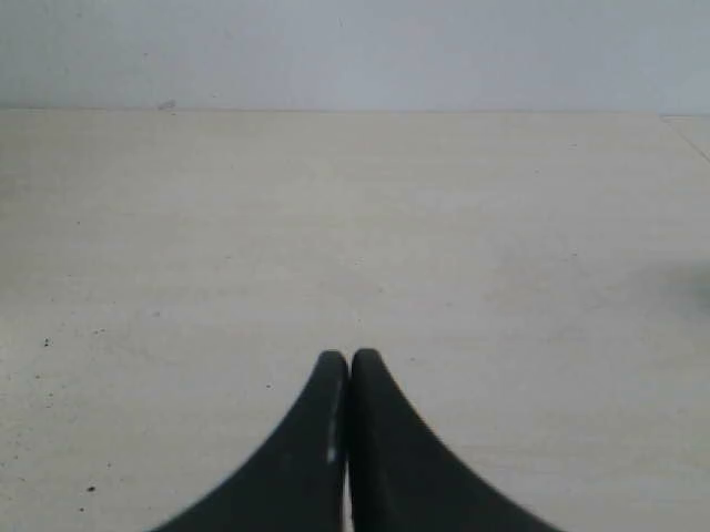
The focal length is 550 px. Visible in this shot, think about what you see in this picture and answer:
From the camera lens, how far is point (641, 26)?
0.602m

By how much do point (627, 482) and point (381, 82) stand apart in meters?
0.493

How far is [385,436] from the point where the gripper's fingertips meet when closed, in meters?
0.039

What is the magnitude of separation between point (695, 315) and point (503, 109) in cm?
35.8

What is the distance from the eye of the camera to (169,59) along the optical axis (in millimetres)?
639

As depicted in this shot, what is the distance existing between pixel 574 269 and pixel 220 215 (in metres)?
0.296

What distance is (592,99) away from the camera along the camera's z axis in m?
0.653

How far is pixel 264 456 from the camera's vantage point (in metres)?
0.076

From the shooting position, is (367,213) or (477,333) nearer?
(477,333)

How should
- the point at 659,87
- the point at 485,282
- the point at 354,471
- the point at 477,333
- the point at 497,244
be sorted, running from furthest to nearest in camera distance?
the point at 659,87, the point at 497,244, the point at 485,282, the point at 477,333, the point at 354,471

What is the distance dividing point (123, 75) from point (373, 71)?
295mm

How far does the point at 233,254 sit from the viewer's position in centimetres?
43.6

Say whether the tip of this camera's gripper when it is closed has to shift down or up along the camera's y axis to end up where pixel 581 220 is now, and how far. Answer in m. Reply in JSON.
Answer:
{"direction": "up", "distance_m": 0.050}

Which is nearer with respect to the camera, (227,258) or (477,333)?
(477,333)

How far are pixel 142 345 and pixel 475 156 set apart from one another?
0.378m

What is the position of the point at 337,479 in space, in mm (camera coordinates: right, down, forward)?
(-2, 31, 73)

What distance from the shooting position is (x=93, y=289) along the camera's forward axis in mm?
401

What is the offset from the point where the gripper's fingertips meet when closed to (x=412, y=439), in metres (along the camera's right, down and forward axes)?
(0.009, -0.003, -0.039)

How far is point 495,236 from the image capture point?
0.456 m

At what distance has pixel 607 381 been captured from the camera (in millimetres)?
333

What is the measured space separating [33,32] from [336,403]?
0.695 m

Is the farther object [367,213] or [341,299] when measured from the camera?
[367,213]

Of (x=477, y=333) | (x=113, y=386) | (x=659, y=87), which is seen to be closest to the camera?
(x=113, y=386)

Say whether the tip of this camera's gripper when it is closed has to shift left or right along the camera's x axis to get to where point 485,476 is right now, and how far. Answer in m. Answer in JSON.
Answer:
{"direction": "right", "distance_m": 0.068}

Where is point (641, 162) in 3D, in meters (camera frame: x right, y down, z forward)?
(0.295, -0.081, 0.565)

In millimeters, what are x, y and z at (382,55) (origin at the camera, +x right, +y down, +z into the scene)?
(33, -213, 630)

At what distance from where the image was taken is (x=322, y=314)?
379 millimetres
